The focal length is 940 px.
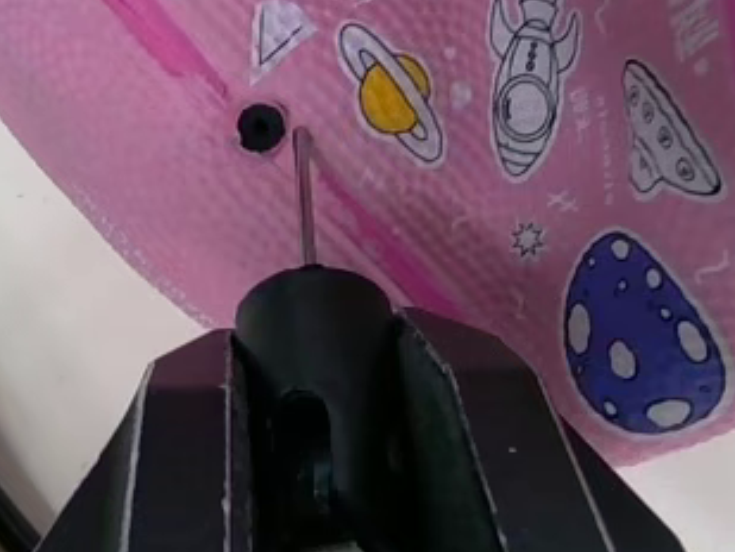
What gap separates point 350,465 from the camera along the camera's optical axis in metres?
0.08

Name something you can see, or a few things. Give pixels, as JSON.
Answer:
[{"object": "needle", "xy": [305, 203]}]

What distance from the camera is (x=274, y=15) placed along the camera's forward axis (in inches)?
4.56

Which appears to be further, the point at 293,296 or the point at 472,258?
the point at 472,258

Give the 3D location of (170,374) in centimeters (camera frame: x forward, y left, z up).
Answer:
(8.1, 1.8, -0.9)

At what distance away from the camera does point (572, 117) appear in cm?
10.9

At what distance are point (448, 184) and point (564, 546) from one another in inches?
2.36

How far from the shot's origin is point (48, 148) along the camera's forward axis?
0.13m

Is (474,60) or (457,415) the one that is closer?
(457,415)

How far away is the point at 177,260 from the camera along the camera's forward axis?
0.13 meters

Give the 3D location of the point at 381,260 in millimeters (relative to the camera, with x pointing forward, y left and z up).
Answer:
(118, -1, 2)

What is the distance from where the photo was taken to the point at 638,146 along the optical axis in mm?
102

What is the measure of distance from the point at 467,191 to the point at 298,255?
22 millimetres

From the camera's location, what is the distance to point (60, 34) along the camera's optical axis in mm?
121

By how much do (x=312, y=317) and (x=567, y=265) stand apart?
3.5 cm

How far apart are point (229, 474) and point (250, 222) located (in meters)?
0.06

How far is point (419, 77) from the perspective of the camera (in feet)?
0.38

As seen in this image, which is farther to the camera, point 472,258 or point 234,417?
point 472,258
